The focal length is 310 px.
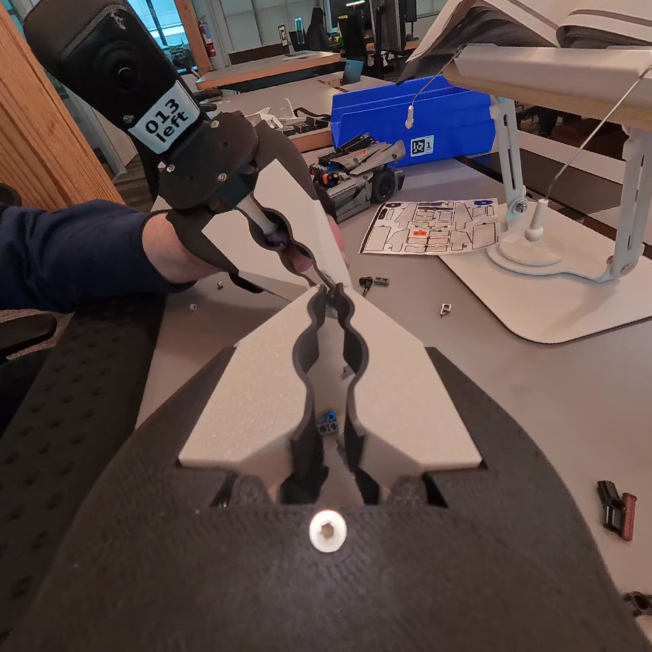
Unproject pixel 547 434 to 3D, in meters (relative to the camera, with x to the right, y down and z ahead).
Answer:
(0.145, 0.070, 0.202)

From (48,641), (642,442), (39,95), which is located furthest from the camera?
(39,95)

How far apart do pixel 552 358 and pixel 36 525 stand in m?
0.369

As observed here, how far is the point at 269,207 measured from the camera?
17.8cm

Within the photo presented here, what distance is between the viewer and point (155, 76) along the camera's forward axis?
15.6 centimetres

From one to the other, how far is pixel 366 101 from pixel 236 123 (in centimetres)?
60.7

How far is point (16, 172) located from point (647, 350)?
0.919 meters

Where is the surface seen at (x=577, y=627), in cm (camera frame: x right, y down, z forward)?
(3.3, 3.9, 4.1)

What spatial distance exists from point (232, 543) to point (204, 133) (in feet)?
0.743

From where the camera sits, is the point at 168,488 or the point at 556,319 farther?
the point at 556,319

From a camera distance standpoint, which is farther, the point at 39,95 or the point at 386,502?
the point at 39,95

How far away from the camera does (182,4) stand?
3.559 m

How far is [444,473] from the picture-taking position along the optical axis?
0.205ft

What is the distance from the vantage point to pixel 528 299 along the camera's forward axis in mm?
283

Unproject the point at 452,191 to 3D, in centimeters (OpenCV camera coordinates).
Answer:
(19.6, -20.8, 46.8)

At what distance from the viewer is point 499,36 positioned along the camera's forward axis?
0.753 feet

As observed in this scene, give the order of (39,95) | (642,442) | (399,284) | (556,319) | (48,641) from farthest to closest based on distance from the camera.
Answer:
(39,95), (399,284), (556,319), (642,442), (48,641)

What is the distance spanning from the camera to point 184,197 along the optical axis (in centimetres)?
19.1

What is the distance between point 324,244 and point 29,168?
0.711 m

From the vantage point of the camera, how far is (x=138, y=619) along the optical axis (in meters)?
0.042

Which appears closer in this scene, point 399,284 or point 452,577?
point 452,577

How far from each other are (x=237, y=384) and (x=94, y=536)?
0.038 metres

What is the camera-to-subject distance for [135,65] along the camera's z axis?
0.477ft
